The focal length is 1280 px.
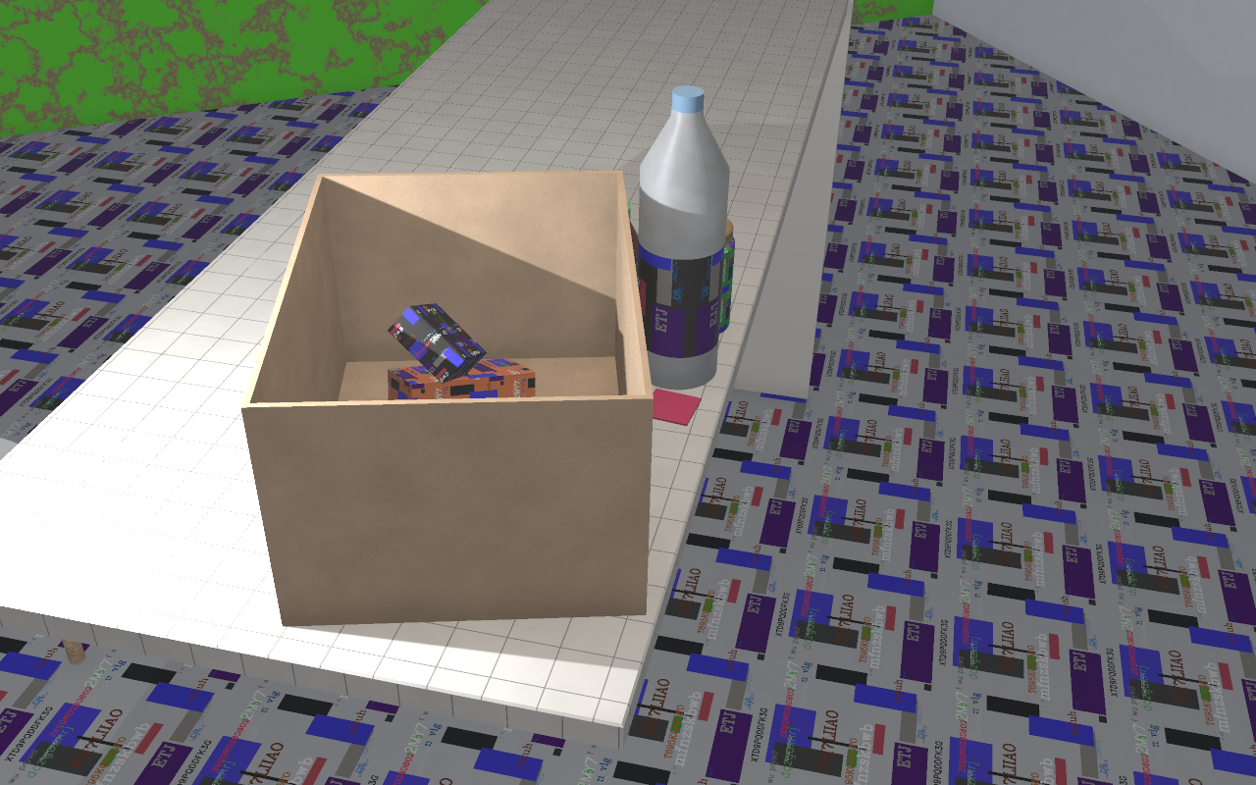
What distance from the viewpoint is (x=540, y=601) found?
3.449 feet

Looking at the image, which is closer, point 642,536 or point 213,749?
point 642,536

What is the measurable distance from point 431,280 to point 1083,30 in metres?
3.90

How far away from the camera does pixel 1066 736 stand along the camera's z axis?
2.17 metres

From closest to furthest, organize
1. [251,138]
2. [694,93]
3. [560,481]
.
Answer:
[560,481] → [694,93] → [251,138]

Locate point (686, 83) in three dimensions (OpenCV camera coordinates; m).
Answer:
(0.095, -0.502, 2.075)

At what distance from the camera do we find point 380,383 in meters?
1.34

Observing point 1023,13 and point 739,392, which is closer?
point 739,392

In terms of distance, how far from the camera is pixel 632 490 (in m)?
0.99

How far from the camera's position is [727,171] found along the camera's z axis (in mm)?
1239

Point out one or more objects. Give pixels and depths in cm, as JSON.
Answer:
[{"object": "box", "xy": [437, 341], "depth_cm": 110.1}]

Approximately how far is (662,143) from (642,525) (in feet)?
1.32

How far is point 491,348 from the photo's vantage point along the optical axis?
1.38 meters

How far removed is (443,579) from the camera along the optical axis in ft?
3.38

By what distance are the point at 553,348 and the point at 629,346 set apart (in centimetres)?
26.1

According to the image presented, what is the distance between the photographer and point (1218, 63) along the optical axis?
4043mm

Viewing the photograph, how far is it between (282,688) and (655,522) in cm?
129.5

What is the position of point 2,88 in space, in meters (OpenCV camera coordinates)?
(-2.000, -0.971, 4.082)
